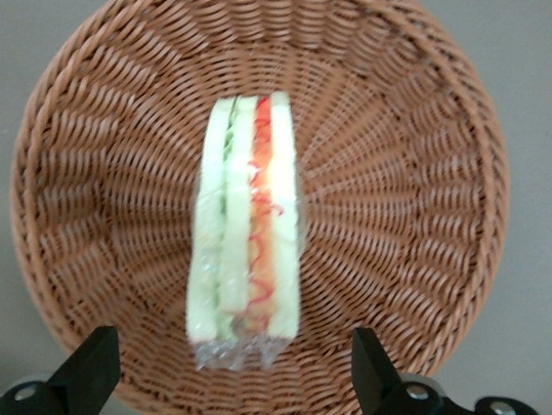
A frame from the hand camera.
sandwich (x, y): column 244, row 233
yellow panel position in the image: Not in the image.
